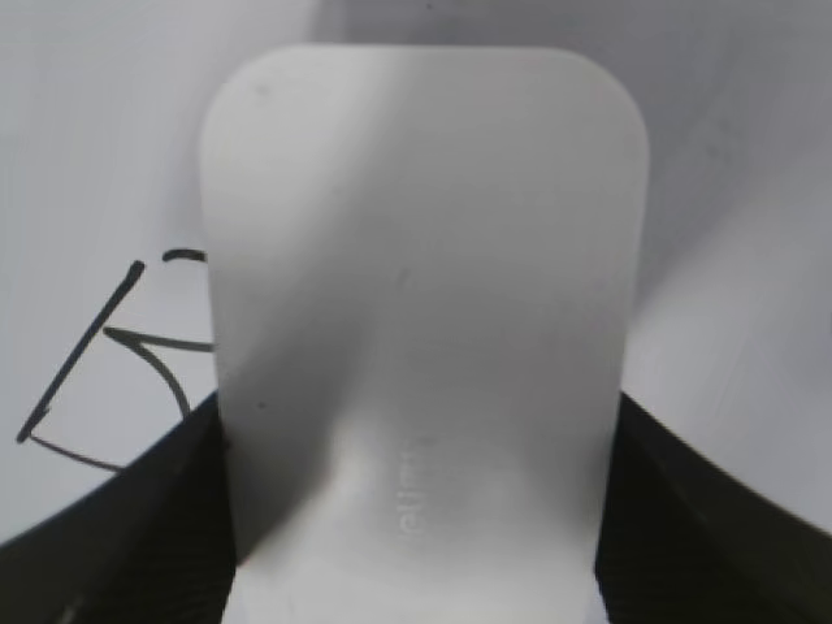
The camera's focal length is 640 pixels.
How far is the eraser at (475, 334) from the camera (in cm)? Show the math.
Actual size ≈ 6.3 cm
Edge pixels: (213, 334), (625, 334)
Apparent size = 625 − 213 = 412 px
Distance = focal length × actual size ÷ apparent size = 640 × 6.3 ÷ 412 = 9.8 cm
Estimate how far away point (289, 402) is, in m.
0.102
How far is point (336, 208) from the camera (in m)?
0.094
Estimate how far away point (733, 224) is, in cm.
14.4
